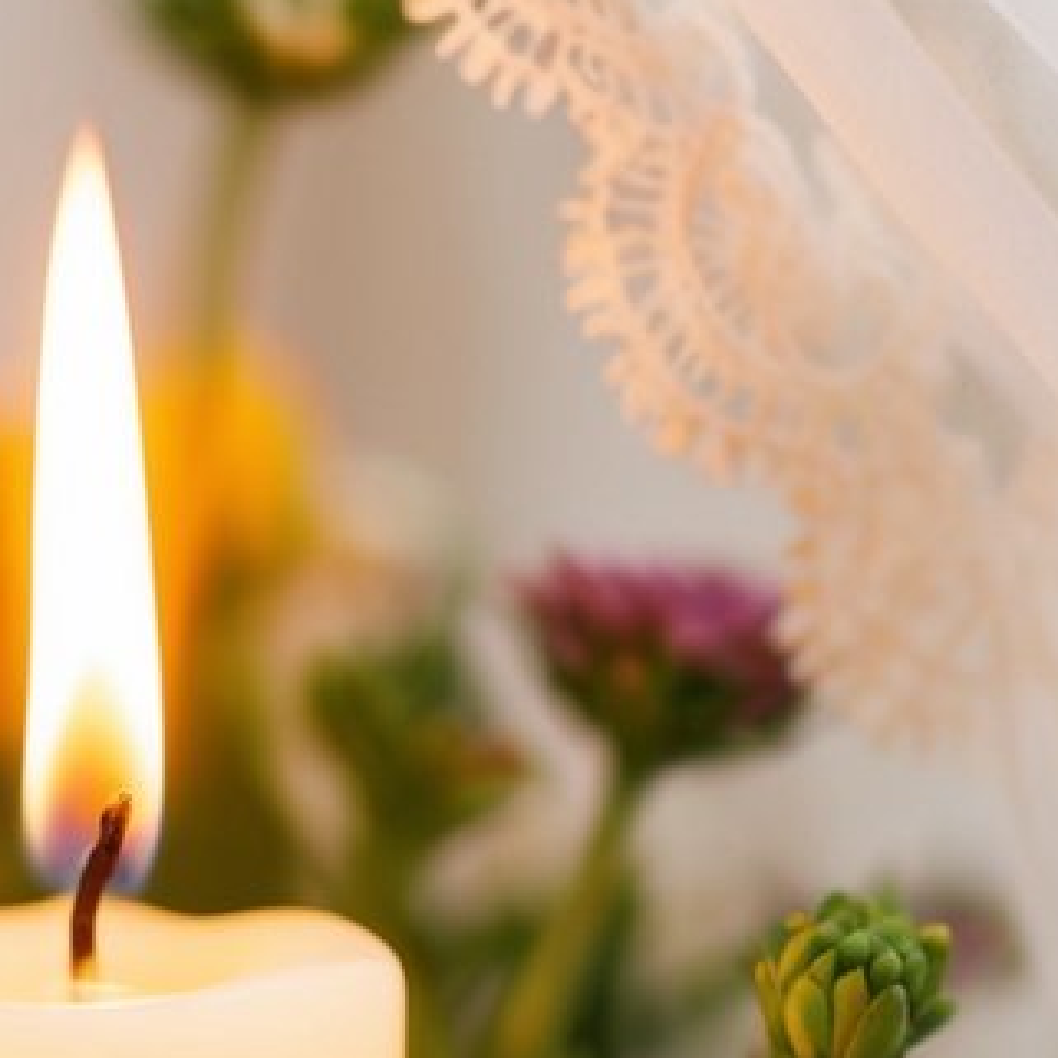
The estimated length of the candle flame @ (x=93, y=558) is 5.6 centimetres.
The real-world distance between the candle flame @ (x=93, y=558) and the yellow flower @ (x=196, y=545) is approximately 12.2 centimetres.
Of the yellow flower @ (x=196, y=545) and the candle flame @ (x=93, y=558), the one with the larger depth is the yellow flower.
